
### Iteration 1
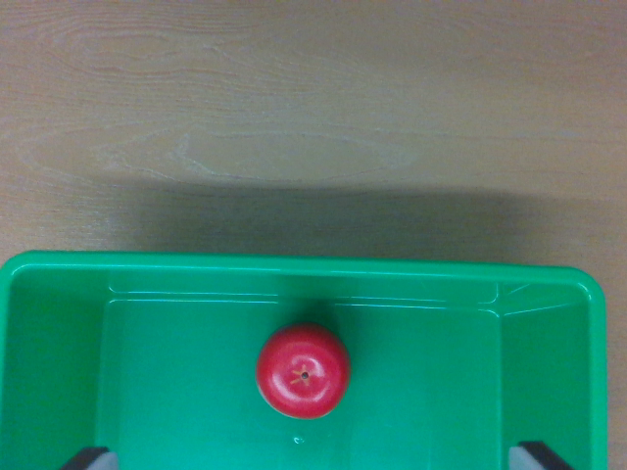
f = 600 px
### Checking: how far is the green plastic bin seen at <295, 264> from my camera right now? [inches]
~15.7 inches.

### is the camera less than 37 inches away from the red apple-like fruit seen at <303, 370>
Yes.

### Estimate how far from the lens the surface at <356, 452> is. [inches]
~20.2 inches.

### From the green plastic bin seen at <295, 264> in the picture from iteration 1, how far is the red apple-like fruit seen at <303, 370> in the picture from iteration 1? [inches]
~3.8 inches.

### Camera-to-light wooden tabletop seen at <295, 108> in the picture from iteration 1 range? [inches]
~21.2 inches.


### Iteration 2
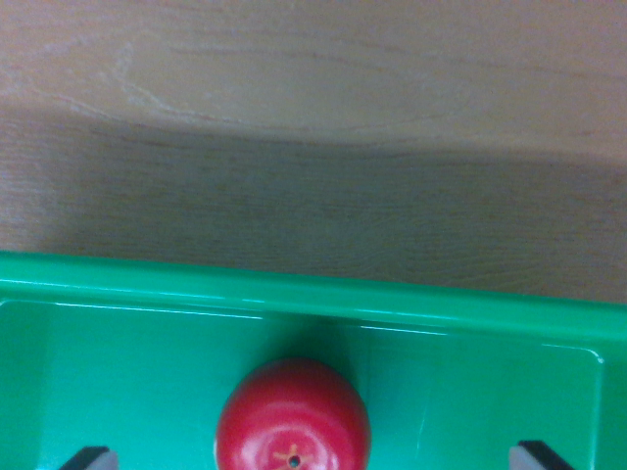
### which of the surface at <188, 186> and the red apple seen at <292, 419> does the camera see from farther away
The surface at <188, 186>.

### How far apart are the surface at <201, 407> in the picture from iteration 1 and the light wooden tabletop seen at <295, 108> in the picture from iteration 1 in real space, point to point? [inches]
~10.9 inches.

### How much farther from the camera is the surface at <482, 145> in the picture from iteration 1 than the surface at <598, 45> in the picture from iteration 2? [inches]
7.7 inches.

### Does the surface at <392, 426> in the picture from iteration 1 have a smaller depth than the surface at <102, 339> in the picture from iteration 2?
No.

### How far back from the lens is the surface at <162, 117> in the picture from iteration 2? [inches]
~13.4 inches.

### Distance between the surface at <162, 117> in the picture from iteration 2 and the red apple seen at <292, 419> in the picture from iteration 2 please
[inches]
~7.2 inches.

